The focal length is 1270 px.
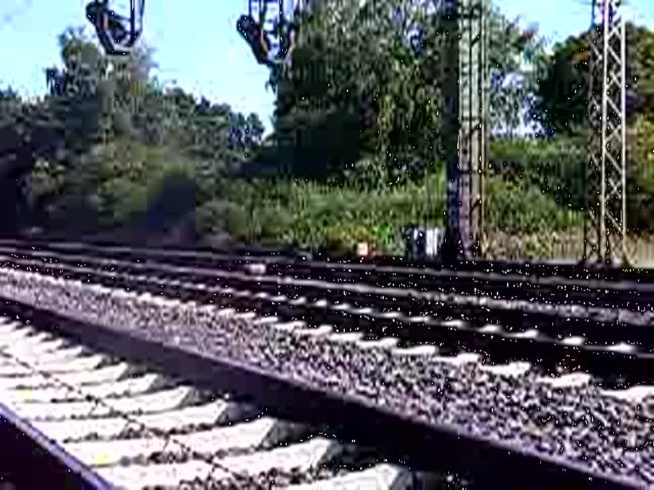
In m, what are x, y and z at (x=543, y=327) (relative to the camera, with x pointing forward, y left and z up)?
(11.88, -2.02, -0.77)

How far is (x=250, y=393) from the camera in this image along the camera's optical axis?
26.9 ft

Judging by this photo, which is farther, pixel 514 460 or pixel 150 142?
pixel 150 142

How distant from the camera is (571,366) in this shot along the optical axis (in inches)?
378

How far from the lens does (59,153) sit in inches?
2771

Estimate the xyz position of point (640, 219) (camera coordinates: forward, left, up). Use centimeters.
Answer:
(3706, -915, 75)

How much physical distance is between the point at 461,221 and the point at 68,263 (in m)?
9.10

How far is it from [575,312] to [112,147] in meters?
53.7

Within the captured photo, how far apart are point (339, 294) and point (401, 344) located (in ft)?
16.4

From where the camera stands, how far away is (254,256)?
29406 mm

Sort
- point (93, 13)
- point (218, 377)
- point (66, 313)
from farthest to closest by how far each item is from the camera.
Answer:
point (93, 13) → point (66, 313) → point (218, 377)

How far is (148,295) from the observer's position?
18406 mm

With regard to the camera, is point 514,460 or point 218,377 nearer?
point 514,460

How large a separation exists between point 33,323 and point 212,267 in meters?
10.4

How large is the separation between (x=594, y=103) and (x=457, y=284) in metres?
8.93

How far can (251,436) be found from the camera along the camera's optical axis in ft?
23.6

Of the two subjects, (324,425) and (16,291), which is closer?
(324,425)

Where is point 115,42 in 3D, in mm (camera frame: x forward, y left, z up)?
(23562, 3925, 3759)

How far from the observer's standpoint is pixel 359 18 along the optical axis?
61531mm

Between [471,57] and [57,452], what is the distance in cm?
2247

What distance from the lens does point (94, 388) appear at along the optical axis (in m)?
9.48

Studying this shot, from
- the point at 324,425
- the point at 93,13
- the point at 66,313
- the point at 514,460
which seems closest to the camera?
the point at 514,460

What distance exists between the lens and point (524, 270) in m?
21.8
